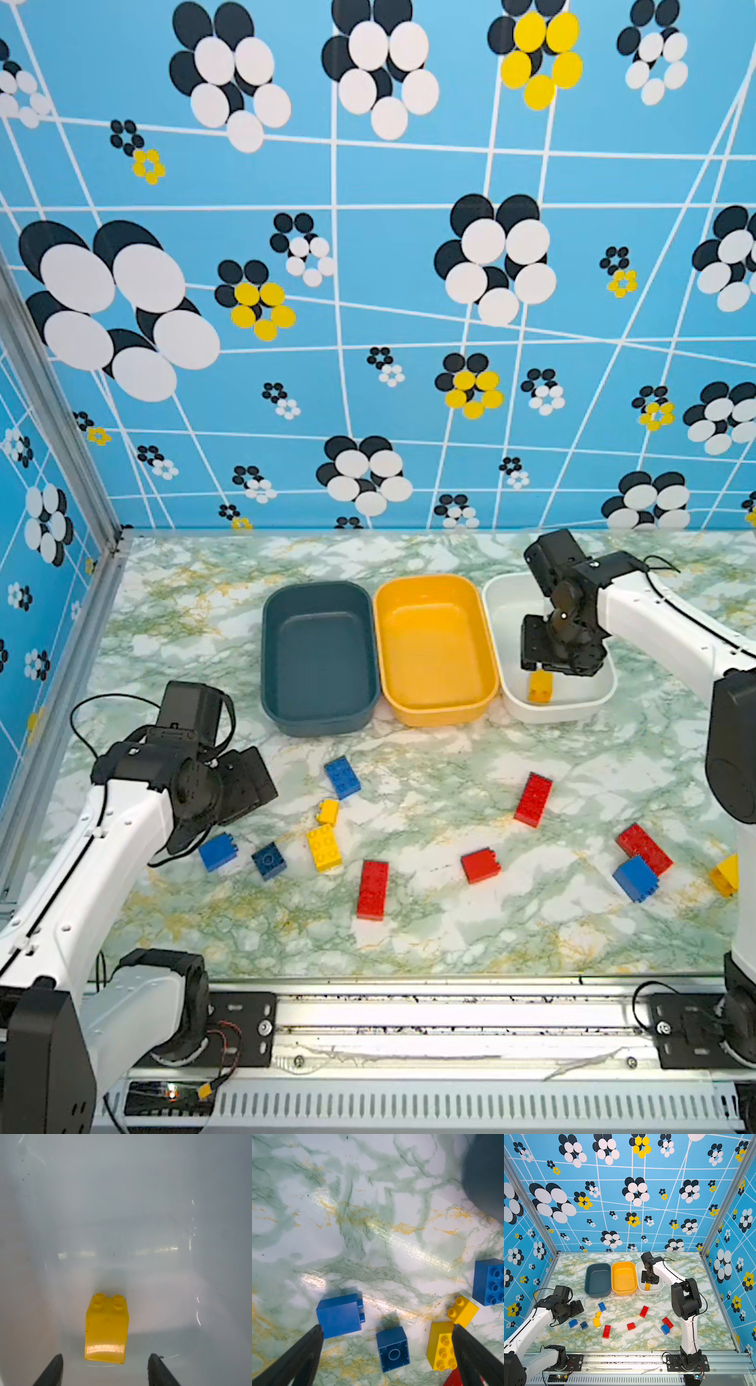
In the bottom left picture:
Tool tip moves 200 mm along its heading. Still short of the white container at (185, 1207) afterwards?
No
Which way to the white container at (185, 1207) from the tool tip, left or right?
From what I can see, right.
